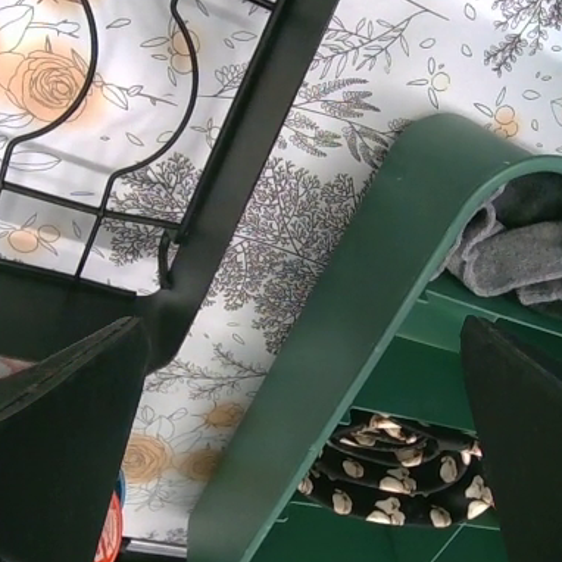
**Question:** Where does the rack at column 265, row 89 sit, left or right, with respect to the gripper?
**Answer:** left

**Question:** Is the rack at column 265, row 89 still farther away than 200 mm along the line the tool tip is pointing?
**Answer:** nope

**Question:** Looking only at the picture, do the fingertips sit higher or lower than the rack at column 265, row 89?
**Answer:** lower

